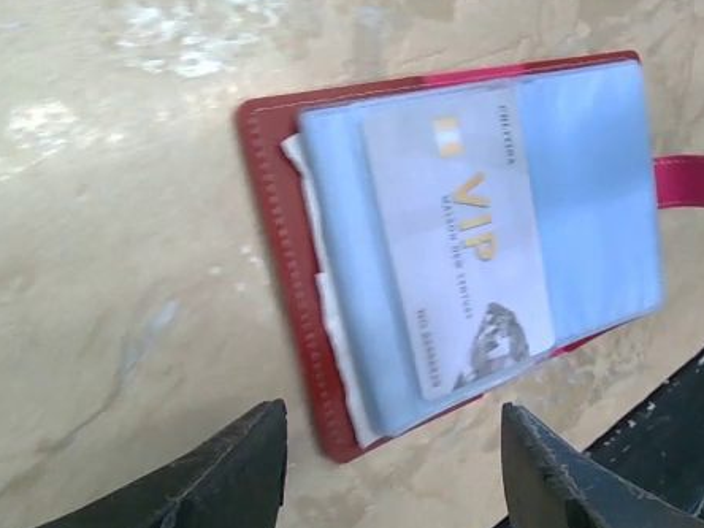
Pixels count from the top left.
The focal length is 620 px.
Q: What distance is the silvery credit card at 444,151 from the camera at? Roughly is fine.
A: 7 inches
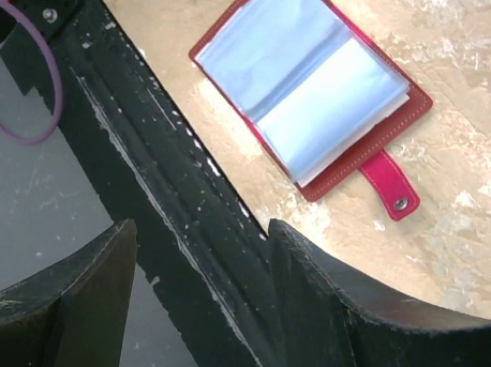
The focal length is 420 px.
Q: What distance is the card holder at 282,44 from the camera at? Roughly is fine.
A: 12 inches
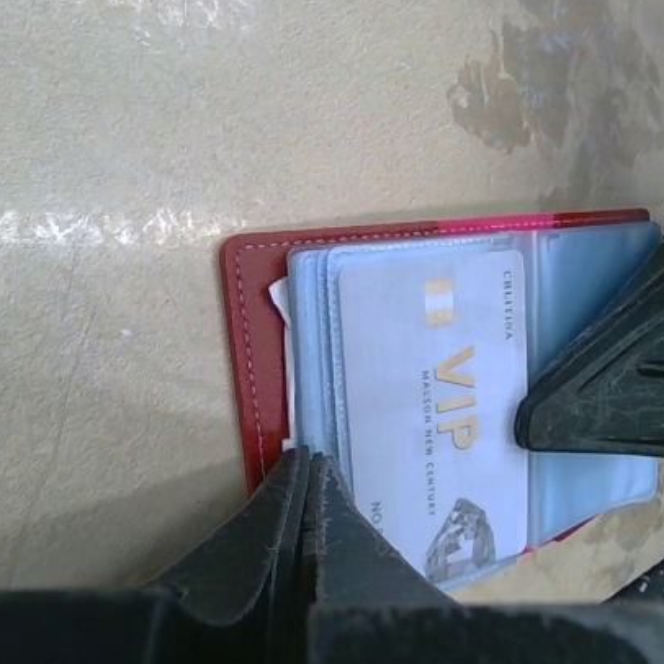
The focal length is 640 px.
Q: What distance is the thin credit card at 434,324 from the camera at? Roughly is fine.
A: 6 inches
